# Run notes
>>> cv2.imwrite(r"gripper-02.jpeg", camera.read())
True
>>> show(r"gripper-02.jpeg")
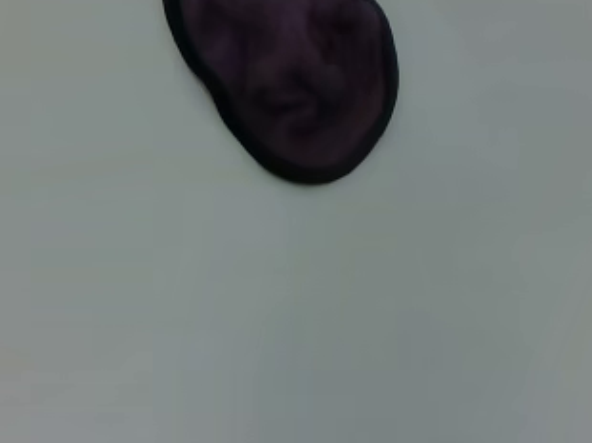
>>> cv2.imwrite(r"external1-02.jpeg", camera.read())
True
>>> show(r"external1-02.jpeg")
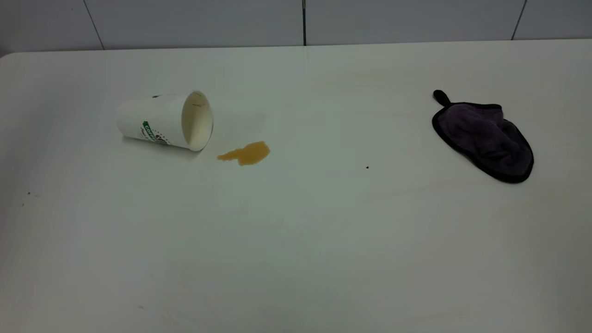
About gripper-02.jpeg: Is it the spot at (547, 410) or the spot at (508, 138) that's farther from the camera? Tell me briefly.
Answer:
Looks like the spot at (508, 138).
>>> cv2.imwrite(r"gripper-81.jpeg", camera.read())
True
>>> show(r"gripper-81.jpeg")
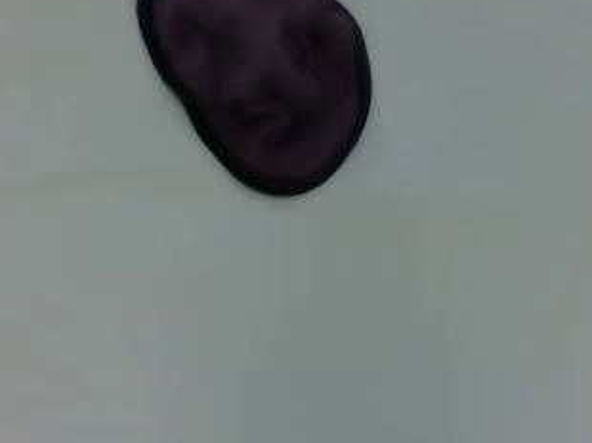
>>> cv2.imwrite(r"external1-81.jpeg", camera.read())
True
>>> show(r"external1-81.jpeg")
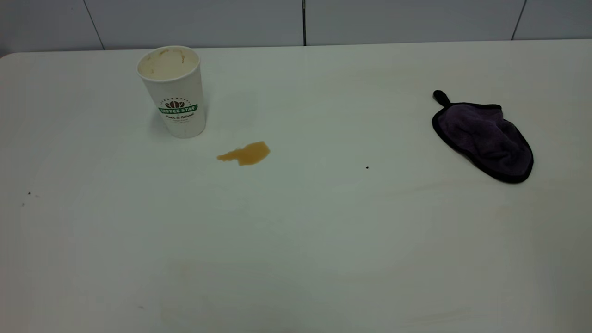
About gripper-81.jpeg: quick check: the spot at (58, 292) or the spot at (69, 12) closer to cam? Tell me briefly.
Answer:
That would be the spot at (58, 292).
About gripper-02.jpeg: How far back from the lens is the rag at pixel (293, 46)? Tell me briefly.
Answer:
The rag at pixel (293, 46) sits about 58.4 centimetres away.
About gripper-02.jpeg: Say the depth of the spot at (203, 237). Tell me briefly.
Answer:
Its depth is about 54.9 centimetres.
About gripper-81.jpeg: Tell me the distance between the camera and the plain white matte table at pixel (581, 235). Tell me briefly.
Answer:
Roughly 58.0 centimetres from the viewpoint.
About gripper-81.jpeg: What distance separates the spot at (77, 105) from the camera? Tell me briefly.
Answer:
Looks like 58.6 centimetres.
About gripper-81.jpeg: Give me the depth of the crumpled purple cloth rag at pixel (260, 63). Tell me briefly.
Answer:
That's 58.3 centimetres.
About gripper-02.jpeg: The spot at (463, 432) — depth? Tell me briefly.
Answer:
The camera is 51.1 centimetres from the spot at (463, 432).
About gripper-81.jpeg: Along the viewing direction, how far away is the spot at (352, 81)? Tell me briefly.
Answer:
Depth: 59.7 centimetres.
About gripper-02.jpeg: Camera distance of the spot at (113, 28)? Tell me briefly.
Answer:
Somewhere near 61.2 centimetres.
